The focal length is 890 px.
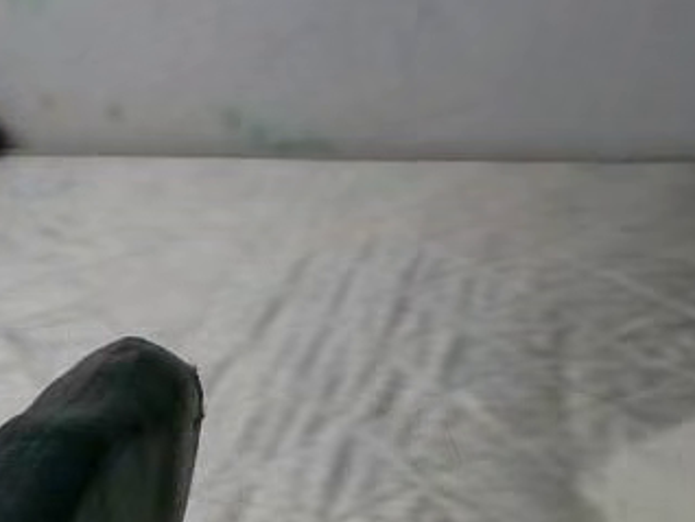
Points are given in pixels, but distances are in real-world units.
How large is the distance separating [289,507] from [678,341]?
0.41 metres

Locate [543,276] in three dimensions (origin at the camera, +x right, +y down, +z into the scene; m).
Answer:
(0.215, 0.017, 0.966)

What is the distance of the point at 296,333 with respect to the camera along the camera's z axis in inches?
35.59

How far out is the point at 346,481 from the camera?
26.96 inches

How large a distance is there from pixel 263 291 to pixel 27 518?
3.056 ft

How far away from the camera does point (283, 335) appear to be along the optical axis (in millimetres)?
901

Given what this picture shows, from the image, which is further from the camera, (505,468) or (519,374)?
(519,374)

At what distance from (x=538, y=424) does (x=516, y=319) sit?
17.9 centimetres

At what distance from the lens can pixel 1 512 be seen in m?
0.06

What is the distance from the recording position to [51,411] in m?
0.08

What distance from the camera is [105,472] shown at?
7.3 centimetres

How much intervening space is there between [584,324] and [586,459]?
0.21 m

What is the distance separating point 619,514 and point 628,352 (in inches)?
13.30

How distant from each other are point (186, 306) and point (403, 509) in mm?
411

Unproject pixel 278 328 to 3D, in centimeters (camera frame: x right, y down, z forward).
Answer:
(-6.9, 7.0, 91.6)

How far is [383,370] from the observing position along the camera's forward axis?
2.709ft

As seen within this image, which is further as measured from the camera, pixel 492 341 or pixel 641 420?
pixel 492 341

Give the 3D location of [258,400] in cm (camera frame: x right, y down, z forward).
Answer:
(-7.9, 12.6, 79.8)

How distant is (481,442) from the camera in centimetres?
71.6

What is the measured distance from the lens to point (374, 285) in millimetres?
986
